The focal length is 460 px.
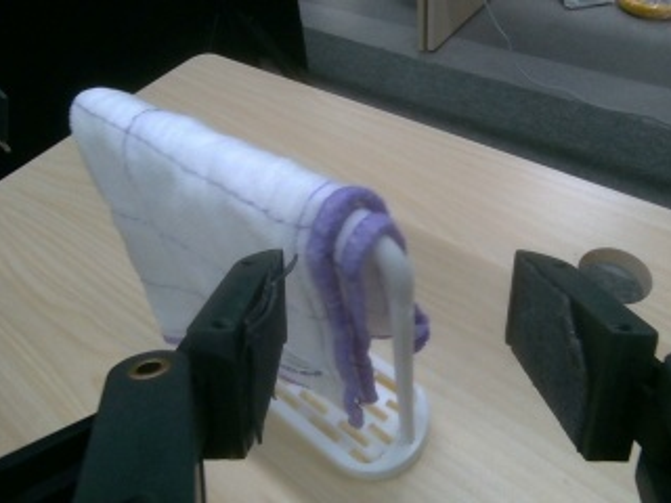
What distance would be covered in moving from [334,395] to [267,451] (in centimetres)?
10.5

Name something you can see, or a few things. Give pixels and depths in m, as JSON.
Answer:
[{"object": "small round grey disc", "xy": [615, 275], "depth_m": 0.331}]

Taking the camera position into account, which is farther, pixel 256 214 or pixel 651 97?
pixel 651 97

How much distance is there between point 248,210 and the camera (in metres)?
0.136

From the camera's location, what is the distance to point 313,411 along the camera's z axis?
277mm

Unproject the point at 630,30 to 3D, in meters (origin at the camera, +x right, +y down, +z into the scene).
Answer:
(1.099, -0.826, 1.638)

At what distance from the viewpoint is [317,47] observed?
1843 mm

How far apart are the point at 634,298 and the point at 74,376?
40.5cm

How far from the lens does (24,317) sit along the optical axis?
37.4cm

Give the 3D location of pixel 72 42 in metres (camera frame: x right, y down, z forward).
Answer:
(-0.593, -0.471, 1.048)

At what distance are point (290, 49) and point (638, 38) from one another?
126.1 cm

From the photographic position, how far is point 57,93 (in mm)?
1072

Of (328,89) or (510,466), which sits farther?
(328,89)

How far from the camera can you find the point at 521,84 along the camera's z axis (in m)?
1.511

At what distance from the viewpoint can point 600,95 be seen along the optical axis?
1430 mm

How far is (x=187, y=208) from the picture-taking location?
160 mm

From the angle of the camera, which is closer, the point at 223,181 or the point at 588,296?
the point at 588,296

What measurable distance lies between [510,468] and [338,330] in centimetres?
16.6
